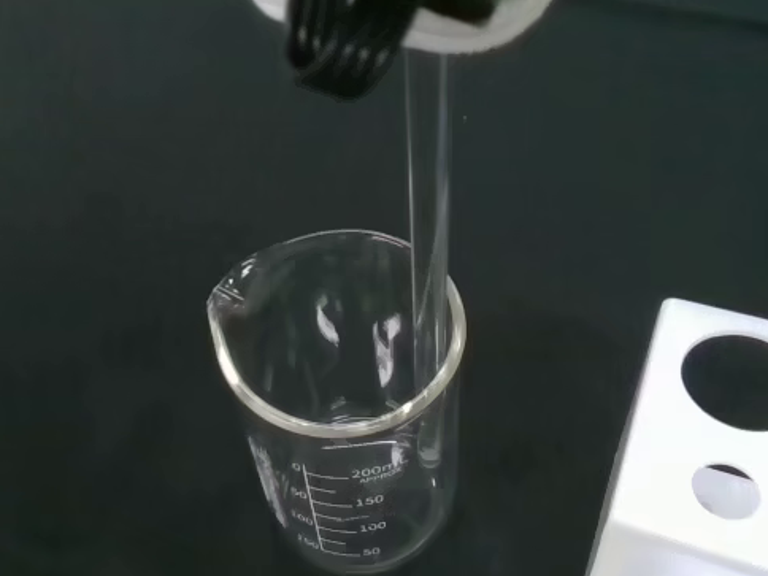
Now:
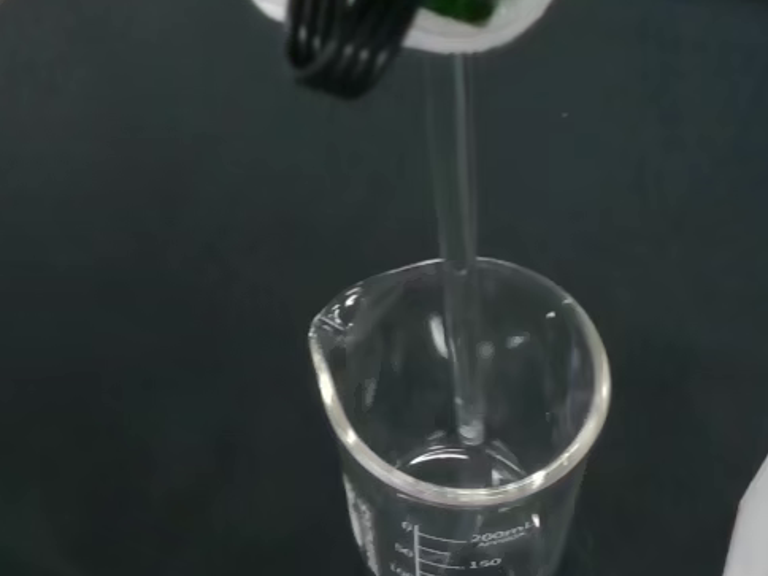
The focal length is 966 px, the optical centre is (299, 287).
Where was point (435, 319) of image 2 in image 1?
[324, 288]
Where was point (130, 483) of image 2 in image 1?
[62, 460]
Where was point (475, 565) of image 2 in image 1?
[361, 503]
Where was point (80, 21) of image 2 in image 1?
[17, 43]
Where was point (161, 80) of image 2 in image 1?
[93, 94]
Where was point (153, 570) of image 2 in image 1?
[82, 536]
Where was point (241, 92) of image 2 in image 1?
[169, 104]
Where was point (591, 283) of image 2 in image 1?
[485, 266]
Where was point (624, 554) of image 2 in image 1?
[510, 502]
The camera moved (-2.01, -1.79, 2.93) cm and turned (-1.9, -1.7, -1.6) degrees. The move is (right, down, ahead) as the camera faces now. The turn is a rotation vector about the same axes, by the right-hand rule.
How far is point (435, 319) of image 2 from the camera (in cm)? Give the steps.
In image 1: (324, 288)
Lens distortion: small
With the camera's turn undone = (324, 288) rotated by (1.9, 1.7, 1.6) degrees = (353, 257)
Disparity in x = 353 - 435 = -82 px
Pixels from centre = 353 - 299 = 54 px
Depth = (focal length * move right - pixels from centre * move ahead) / disparity = (966 * (-2.01) - 54 * 2.93) / (-82) = (-1941.66 - 158.22) / (-82) = -2099.88 / (-82) = 25.6 cm
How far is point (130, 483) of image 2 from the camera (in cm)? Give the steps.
In image 1: (62, 460)
Lens distortion: small
With the camera's turn undone = (62, 460) rotated by (1.9, 1.7, 1.6) degrees = (89, 420)
Disparity in y = 420 - 483 = -63 px
Pixels from centre = 420 - 287 = 133 px
Depth = (focal length * move down - pixels from centre * move ahead) / disparity = (966 * (-1.79) - 133 * 2.93) / (-63) = (-1729.14 - 389.69) / (-63) = -2118.83 / (-63) = 33.6 cm
